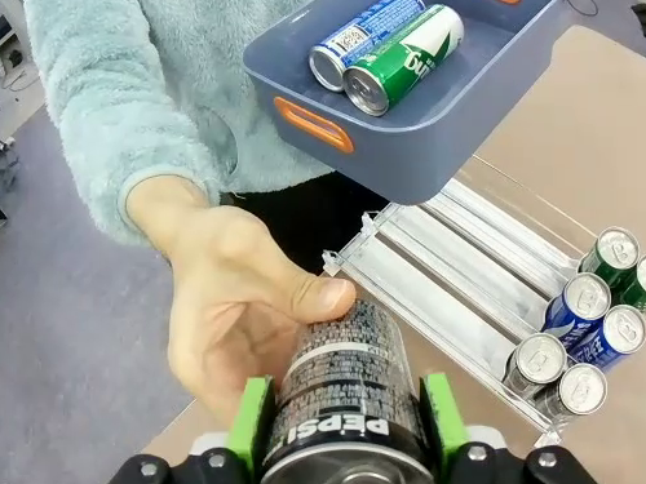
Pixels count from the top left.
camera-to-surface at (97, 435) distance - 148 cm
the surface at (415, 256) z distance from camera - 62 cm
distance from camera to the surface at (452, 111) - 30 cm
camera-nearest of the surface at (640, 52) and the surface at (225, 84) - the surface at (225, 84)
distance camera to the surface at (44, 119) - 249 cm
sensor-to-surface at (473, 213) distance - 63 cm
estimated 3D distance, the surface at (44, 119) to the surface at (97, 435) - 201 cm
